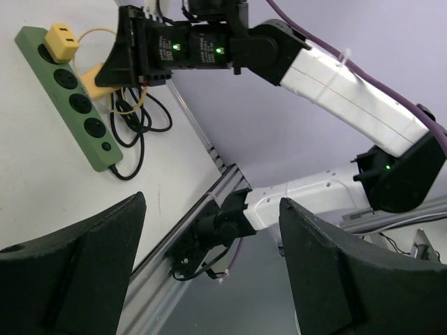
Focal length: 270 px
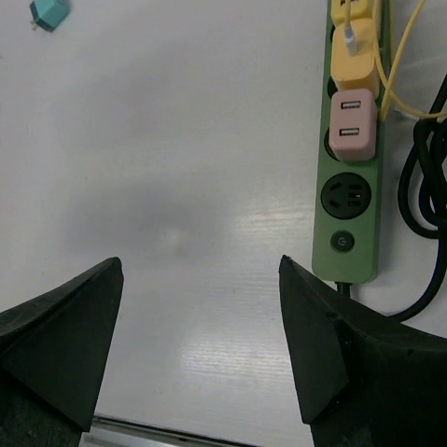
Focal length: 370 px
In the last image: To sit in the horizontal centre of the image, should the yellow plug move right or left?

left

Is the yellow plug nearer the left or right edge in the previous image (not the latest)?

left

